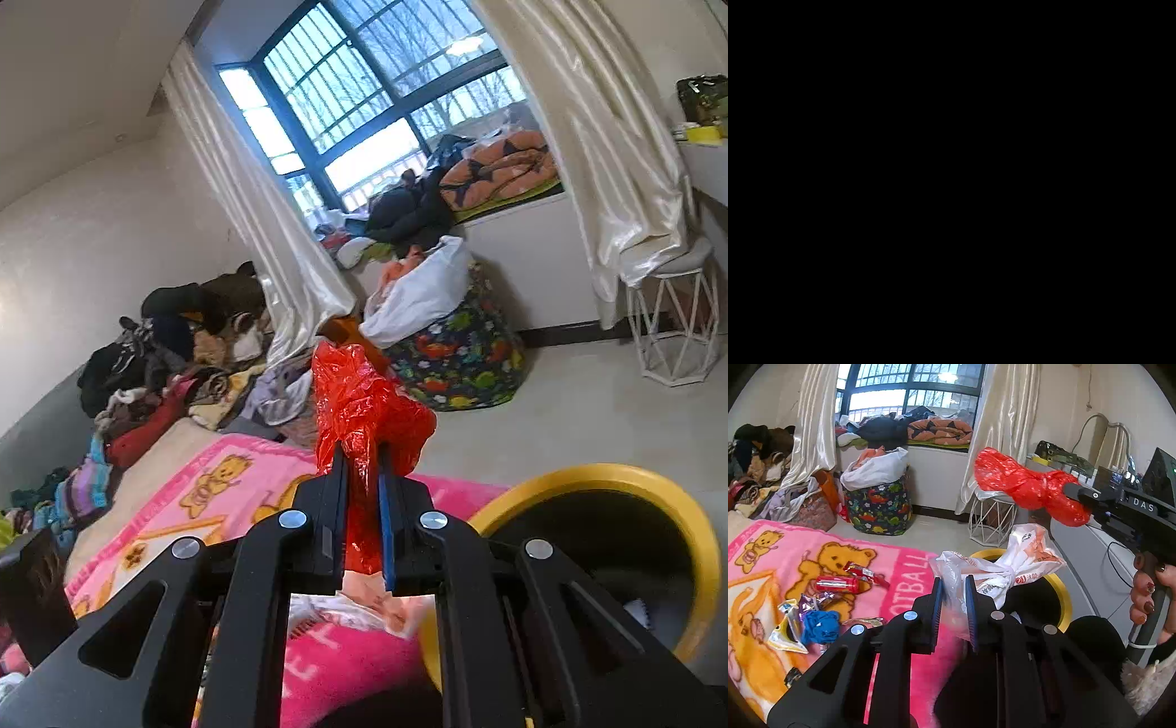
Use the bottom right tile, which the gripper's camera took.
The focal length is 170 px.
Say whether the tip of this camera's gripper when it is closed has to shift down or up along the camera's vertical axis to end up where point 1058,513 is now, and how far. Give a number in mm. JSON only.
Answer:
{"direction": "up", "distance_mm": 66}

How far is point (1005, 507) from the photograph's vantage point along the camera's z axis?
1.22 m

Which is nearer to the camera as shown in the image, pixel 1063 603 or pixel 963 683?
pixel 963 683

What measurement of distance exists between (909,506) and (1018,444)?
0.98 meters

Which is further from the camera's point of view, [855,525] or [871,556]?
[855,525]

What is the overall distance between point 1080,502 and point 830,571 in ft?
1.44

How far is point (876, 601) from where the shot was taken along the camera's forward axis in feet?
0.92

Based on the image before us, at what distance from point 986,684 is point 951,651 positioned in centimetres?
8.4

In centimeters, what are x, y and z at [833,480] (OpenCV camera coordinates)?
(-115.0, -59.4, 130.6)

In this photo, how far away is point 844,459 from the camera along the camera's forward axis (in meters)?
1.32

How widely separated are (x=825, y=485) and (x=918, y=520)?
0.94 meters

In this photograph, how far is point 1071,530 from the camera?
64.0 cm

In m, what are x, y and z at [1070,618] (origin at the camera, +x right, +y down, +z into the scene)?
(0.248, 0.160, 0.270)

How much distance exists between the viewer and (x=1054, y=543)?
0.77 metres

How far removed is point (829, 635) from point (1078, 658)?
0.29 meters

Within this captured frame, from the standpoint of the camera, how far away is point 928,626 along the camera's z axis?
72 millimetres

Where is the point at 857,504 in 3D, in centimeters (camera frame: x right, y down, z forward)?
(-67.1, -26.4, 106.7)

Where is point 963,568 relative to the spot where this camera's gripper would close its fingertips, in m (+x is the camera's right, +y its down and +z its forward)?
(0.009, -0.015, 0.000)

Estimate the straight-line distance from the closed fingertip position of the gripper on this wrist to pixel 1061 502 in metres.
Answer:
0.14

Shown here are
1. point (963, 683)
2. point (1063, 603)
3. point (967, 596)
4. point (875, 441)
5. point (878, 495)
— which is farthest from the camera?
point (875, 441)

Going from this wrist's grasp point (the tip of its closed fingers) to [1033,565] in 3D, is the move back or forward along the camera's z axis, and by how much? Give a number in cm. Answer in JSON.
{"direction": "forward", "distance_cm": 2.9}

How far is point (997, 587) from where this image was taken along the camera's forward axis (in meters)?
0.13

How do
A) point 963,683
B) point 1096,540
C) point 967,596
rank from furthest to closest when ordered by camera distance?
point 1096,540 → point 963,683 → point 967,596

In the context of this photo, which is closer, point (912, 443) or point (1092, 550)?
point (1092, 550)

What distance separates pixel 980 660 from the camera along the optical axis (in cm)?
22.6

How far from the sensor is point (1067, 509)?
0.15 metres

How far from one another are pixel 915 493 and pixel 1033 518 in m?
1.05
